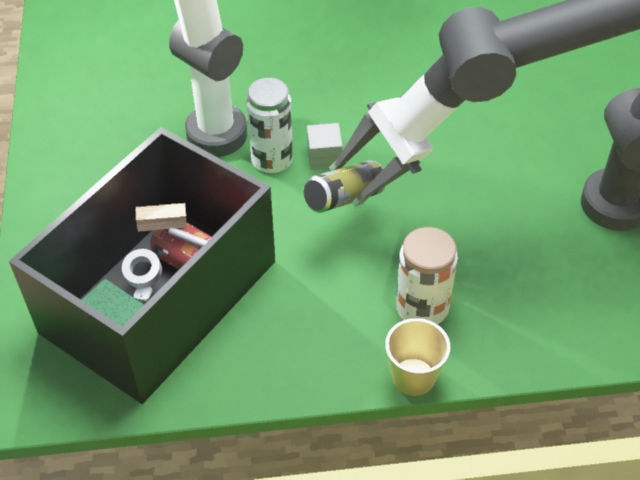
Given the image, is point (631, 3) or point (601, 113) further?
point (601, 113)

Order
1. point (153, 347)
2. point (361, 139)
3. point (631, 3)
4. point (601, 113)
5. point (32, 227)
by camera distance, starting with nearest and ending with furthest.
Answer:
1. point (631, 3)
2. point (153, 347)
3. point (361, 139)
4. point (32, 227)
5. point (601, 113)

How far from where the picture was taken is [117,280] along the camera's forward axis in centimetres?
150.3

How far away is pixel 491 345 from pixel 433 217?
0.804 ft

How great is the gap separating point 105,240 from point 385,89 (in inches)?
22.82

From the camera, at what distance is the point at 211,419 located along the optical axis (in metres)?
1.360

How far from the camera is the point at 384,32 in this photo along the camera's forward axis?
1856 millimetres

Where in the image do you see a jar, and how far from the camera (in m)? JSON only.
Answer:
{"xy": [270, 125], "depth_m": 1.549}

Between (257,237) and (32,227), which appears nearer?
(257,237)

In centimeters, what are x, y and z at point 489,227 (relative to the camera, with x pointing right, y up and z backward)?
(26.2, 1.9, -156.6)

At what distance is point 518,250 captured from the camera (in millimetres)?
1537

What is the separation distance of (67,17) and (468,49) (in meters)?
0.942

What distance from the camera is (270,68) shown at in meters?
1.797

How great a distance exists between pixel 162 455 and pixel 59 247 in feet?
2.871

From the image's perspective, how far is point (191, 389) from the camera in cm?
138.9

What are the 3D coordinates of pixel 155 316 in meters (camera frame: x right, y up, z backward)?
(-0.209, -0.097, -1.290)

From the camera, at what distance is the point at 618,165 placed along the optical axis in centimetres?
148.9

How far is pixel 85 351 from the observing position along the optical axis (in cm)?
137.1

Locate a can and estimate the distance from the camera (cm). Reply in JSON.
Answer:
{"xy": [340, 186], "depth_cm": 143.4}
